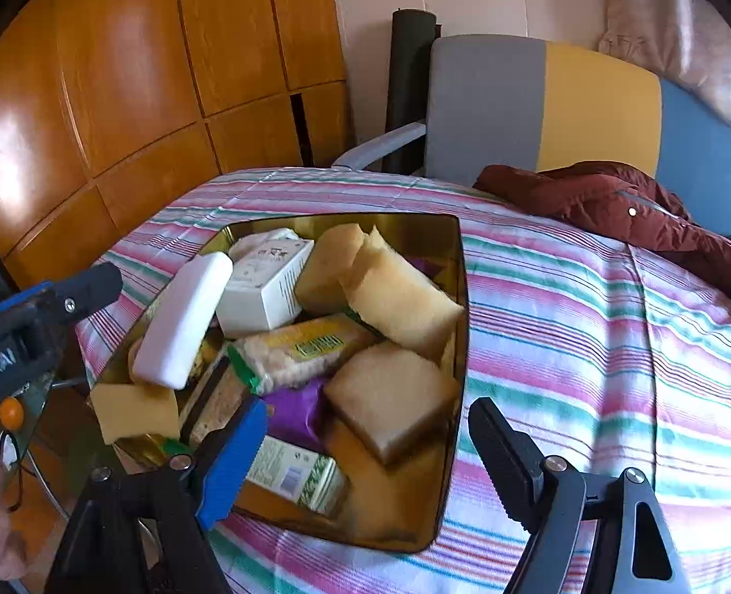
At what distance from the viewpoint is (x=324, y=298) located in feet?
0.756

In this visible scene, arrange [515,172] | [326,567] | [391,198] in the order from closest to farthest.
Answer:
[326,567]
[515,172]
[391,198]

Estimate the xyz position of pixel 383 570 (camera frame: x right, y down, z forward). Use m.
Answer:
(0.010, 0.154, 0.122)

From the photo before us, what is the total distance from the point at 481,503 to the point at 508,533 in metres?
0.028

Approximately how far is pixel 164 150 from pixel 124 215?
230 millimetres

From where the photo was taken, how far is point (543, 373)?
203mm

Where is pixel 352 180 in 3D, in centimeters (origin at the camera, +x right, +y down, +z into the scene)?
(-2.3, -20.9, 52.3)

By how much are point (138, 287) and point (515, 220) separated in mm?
555

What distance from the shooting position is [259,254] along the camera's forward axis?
0.844ft

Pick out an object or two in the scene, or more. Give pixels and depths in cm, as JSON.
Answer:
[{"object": "cracker packet", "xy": [304, 350], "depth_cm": 19.0}, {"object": "white box", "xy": [264, 285], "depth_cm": 20.9}, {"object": "purple packet", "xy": [294, 409], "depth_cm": 17.5}, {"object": "dark red jacket", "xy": [617, 206], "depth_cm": 29.3}, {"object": "white sponge block", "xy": [182, 315], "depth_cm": 16.5}, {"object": "gold tray", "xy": [461, 315], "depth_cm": 17.8}]

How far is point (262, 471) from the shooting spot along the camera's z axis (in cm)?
14.3

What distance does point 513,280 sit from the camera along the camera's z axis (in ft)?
0.922

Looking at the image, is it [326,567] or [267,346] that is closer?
[326,567]

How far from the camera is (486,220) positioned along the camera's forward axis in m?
0.372

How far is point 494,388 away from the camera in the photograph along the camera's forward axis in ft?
0.661

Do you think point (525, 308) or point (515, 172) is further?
point (515, 172)

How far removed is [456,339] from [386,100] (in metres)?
1.431

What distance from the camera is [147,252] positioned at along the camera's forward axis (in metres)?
0.461
